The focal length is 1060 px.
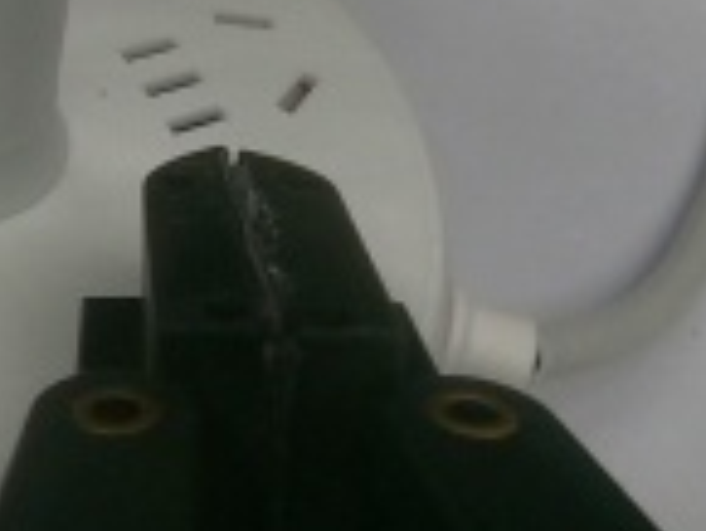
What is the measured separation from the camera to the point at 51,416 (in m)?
0.069

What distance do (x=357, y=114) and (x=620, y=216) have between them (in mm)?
62

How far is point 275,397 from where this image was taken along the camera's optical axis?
76mm

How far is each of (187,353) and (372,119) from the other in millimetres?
67

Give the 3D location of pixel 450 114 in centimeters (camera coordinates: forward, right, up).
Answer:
(18.5, 1.5, 2.6)

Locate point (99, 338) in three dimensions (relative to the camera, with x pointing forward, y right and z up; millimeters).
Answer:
(93, -23, -7)

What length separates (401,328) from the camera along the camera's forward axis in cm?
8.1

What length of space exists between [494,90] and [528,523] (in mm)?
134

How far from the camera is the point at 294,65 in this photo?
138mm

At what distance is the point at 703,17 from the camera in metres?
0.218

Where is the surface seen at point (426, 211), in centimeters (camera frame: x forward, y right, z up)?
(13.0, 0.8, 0.7)

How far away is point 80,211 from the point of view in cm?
11.5

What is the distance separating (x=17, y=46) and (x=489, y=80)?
11.1 centimetres

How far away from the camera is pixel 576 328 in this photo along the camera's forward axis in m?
0.144

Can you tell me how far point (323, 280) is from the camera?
82 mm

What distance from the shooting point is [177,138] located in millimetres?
125
